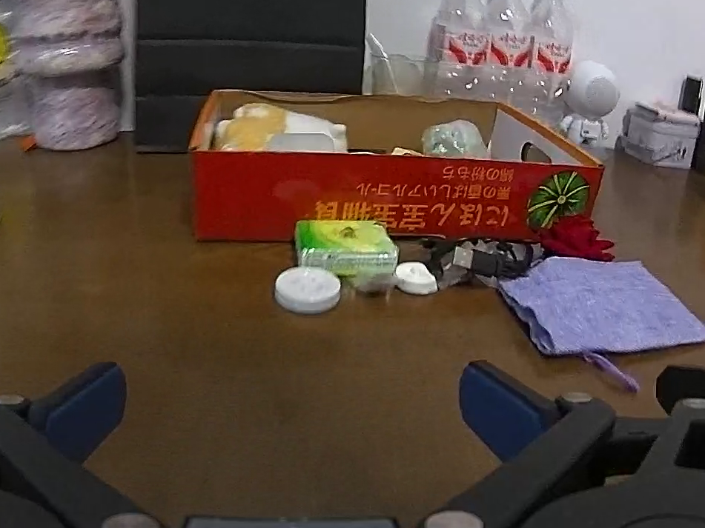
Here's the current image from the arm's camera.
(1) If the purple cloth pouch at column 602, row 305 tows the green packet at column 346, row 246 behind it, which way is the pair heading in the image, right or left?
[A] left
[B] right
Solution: B
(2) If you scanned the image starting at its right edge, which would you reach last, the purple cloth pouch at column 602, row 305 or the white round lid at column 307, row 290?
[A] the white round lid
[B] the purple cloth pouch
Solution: A
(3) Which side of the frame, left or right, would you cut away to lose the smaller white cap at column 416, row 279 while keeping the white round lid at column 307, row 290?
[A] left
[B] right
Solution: B
